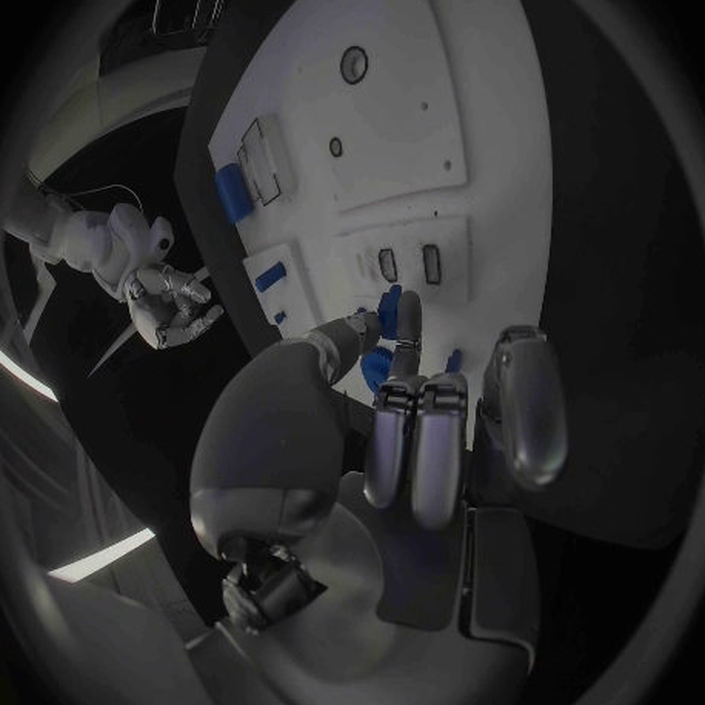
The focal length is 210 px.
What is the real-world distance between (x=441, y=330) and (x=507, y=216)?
90mm

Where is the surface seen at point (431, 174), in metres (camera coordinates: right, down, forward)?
(0.047, -0.086, 0.102)

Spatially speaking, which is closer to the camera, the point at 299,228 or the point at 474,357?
the point at 474,357

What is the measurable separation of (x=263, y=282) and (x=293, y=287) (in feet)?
0.124

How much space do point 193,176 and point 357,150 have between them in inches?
17.11

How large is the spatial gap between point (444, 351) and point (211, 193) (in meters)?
0.435

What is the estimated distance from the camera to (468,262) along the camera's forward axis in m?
0.118

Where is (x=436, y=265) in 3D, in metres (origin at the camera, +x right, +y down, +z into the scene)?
(0.058, -0.048, 0.132)

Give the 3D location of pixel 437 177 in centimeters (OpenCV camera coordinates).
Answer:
(5.0, -8.4, 10.1)

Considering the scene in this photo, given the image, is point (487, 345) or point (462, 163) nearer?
point (462, 163)

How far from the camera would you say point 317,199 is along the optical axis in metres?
0.172

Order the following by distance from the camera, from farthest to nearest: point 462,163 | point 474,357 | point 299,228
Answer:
point 299,228, point 474,357, point 462,163

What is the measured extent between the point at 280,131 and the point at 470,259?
7.55 inches

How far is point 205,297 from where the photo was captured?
23.8cm

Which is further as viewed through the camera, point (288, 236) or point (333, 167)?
point (288, 236)

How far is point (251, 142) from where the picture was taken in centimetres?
15.2

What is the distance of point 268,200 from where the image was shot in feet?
0.602

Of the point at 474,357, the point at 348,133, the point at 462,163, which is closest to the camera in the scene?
the point at 462,163

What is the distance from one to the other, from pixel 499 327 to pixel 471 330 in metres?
0.023

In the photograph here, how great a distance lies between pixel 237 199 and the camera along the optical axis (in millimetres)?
210

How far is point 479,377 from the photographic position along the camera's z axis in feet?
0.530

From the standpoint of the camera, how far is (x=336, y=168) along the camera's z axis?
0.449ft

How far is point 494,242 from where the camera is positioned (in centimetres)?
10.5
